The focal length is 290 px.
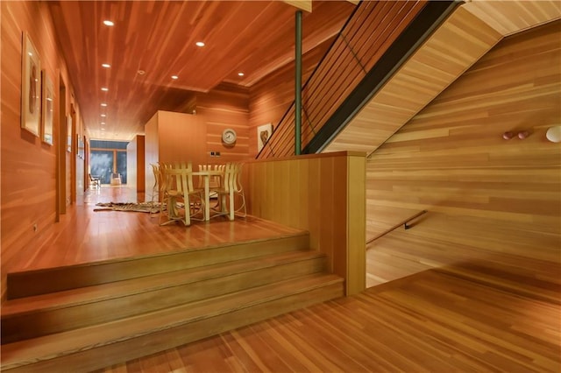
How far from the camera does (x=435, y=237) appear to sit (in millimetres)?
4219

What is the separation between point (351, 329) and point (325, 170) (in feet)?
5.00

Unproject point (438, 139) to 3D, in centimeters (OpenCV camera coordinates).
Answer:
(227, -67, 418)

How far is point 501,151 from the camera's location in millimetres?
3521

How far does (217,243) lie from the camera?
277 cm

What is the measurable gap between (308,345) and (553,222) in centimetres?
302

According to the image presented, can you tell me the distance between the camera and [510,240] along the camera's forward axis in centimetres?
343

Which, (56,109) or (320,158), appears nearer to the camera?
(320,158)

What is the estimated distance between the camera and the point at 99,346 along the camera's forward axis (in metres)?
1.77

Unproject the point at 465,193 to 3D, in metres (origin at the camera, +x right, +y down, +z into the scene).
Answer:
(2.45, 0.09, 3.86)

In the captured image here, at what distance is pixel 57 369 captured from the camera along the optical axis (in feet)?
5.46

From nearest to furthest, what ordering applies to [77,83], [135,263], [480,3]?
[135,263] < [480,3] < [77,83]

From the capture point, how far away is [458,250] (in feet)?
12.8

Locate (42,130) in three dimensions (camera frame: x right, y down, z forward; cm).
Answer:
(-247, -59, 303)

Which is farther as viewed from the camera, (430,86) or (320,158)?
(430,86)

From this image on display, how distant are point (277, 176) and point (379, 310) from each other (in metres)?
2.08

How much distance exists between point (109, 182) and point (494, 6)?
21.7 m

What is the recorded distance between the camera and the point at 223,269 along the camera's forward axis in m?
2.55

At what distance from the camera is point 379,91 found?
143 inches

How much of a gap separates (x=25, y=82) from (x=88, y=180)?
14.2 meters

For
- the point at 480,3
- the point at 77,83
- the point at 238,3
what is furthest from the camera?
the point at 77,83

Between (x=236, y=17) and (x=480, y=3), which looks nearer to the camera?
(x=480, y=3)

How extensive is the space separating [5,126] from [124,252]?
1.21 meters
